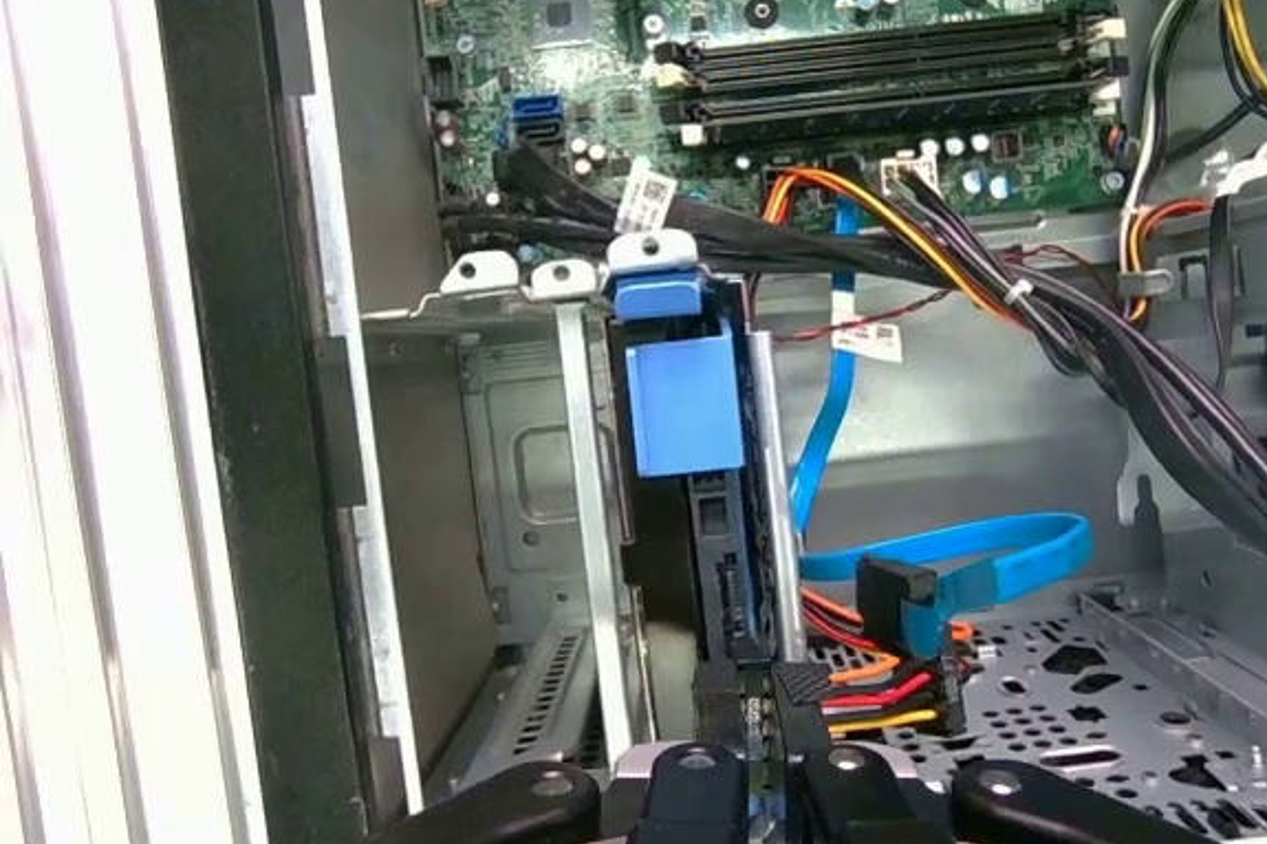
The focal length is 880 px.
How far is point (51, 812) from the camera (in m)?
0.337
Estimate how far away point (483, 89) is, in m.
0.308
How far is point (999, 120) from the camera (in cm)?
30.9
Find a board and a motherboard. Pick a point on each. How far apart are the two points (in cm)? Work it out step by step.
Board: pixel (532, 20), depth ~ 30.8 cm
Motherboard: pixel (728, 5), depth ~ 30.9 cm
Gap in the image plane ~ 7.0 cm
Depth gap = 30.9 - 30.8 = 0.1 cm
Total distance = sqrt(gap in the image plane**2 + depth gap**2) = sqrt(7.0**2 + 0.1**2) = 7.0 cm
